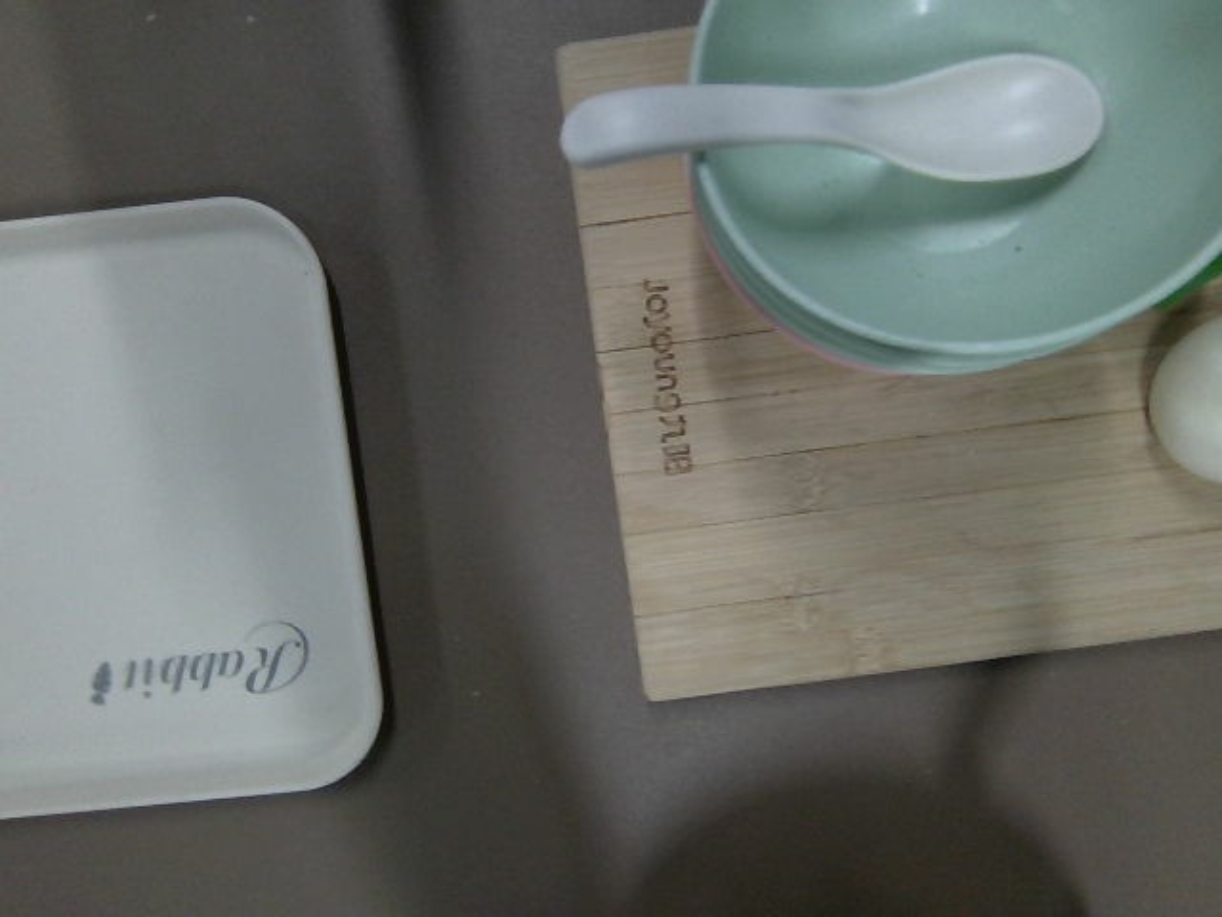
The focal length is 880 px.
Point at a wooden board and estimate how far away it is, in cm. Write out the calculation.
Position in the image: (860, 524)
Opposite edges: (609, 436), (1154, 367)
Size in the image = √((1154 − 609)² + (436 − 367)²) = 549 px
Physical size ≈ 19.8 cm
Distance from the camera = focal length × physical size ÷ size in the image = 880 × 19.8 ÷ 549 = 31.7 cm
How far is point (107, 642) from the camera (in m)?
0.345
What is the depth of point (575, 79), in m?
0.312
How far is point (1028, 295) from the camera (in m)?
0.234
